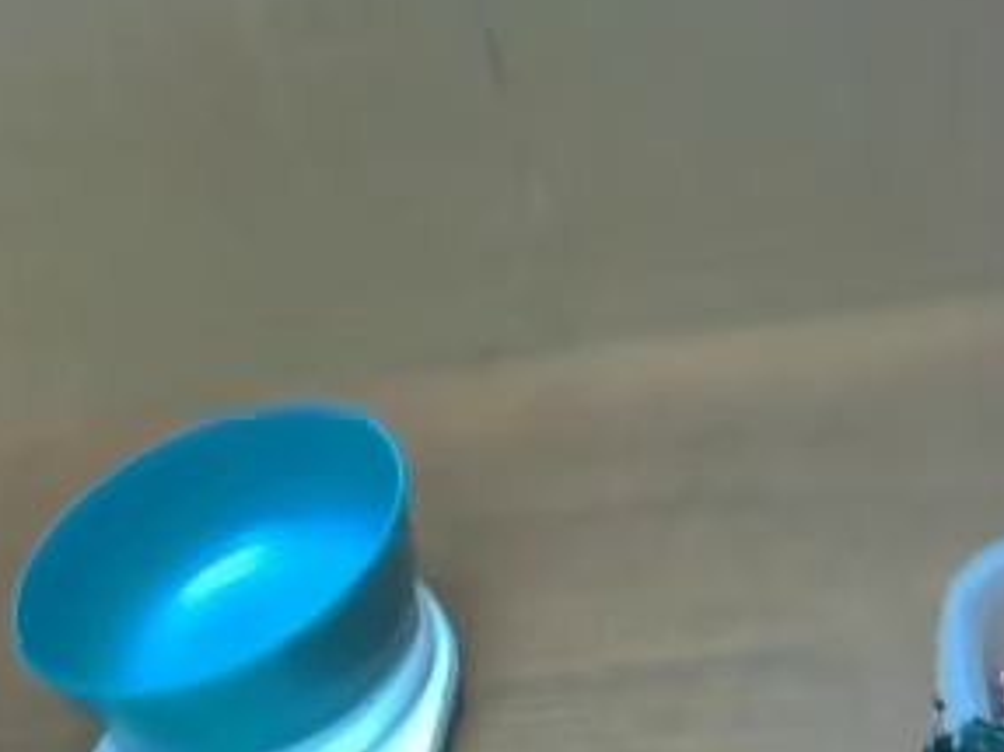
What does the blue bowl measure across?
16.0 centimetres.

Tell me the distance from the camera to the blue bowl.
51.9 centimetres.

